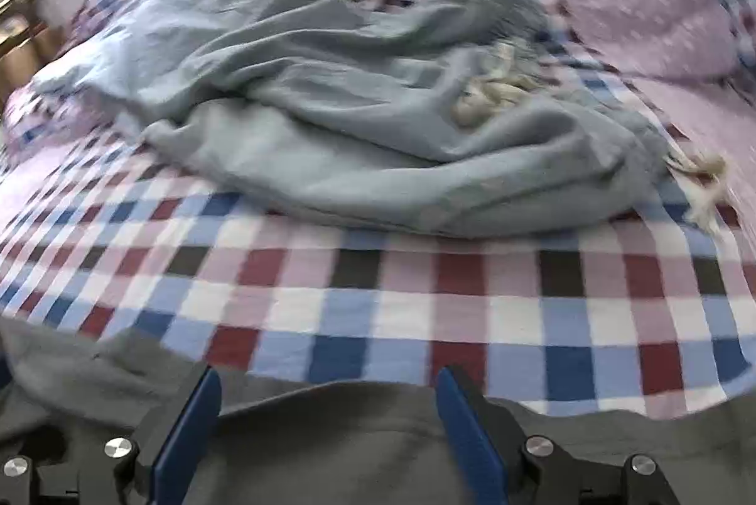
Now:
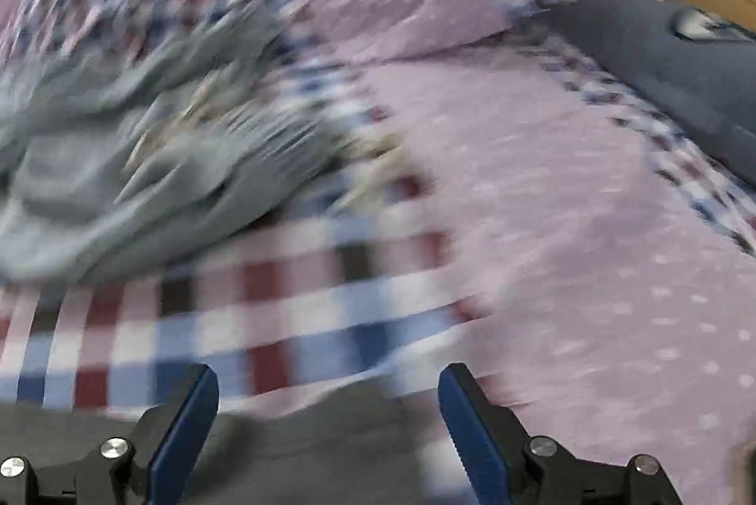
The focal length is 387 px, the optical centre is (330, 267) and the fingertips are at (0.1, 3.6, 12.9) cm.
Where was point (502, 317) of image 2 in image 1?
out of view
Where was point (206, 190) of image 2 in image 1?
[603, 167]
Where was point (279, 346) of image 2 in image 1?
[661, 347]
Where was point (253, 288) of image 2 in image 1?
[637, 282]
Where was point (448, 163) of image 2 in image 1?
[745, 200]
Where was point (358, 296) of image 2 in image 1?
[717, 310]
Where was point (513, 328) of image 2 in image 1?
out of view
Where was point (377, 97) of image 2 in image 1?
[665, 114]
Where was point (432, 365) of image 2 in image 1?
out of view
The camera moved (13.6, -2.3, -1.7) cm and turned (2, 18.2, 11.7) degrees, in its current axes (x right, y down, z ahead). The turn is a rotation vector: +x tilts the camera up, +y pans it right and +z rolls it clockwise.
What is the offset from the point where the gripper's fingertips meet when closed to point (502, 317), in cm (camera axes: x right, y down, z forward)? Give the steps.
Match in image 1: out of view, so can't triangulate
Estimated depth ≈ 16.2 cm
Right of the camera ≈ 7.8 cm
Down from the camera ≈ 2.2 cm
From the fingertips = (right, down, depth) - fingertips = (7.8, 2.2, 16.2) - (0.1, 3.6, 12.9) = (7.7, -1.4, 3.3) cm
Would closing now pinch that exact spot? no
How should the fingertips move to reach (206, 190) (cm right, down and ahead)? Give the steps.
Match in image 1: (603, 167)
Lens distortion: too large to triangulate
Estimated depth ≈ 20.1 cm
Right of the camera ≈ -6.8 cm
Down from the camera ≈ -4.2 cm
From the fingertips = (right, down, depth) - fingertips = (-6.8, -4.2, 20.1) - (0.1, 3.6, 12.9) = (-6.9, -7.8, 7.2) cm
Would closing now pinch that exact spot? no
